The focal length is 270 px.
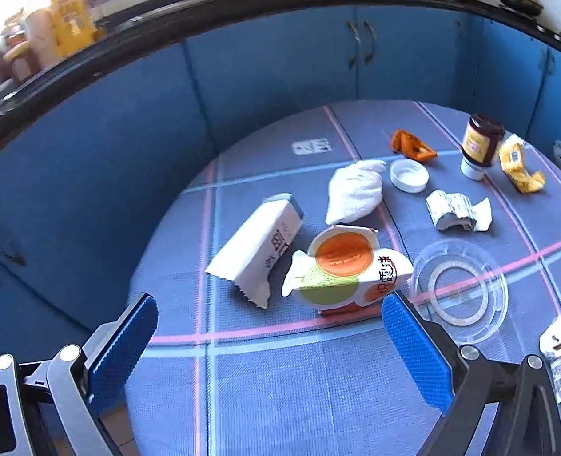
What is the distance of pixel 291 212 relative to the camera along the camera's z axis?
210 millimetres

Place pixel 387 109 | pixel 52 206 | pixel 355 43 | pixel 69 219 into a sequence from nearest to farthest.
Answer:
pixel 52 206, pixel 69 219, pixel 387 109, pixel 355 43

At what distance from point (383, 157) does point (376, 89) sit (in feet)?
1.421

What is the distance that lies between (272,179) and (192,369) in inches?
7.67

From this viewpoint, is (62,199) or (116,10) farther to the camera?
(116,10)

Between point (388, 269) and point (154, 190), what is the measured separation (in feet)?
1.060

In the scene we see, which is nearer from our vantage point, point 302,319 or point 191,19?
point 302,319

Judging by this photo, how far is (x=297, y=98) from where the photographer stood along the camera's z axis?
17.78 inches

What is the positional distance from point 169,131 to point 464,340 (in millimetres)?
390

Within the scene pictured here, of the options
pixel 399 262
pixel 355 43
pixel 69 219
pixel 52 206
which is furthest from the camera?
pixel 355 43

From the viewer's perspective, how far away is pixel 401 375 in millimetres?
148

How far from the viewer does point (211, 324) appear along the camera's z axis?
0.187m

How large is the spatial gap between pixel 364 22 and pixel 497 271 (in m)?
0.539

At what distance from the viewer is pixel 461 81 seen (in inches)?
42.09

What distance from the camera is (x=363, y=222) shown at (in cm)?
23.1

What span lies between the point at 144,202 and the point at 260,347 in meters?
0.281

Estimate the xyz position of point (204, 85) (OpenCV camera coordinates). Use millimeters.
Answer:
(-102, -193, 327)

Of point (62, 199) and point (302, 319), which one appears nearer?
point (302, 319)

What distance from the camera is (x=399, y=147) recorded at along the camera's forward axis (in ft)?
0.928

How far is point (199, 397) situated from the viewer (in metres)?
0.152

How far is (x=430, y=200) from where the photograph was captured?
0.724ft

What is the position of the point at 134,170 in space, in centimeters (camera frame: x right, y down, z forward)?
(-19.1, -7.5, 31.8)

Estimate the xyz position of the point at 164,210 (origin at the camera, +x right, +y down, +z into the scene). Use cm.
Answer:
(-17.4, -2.6, 38.7)
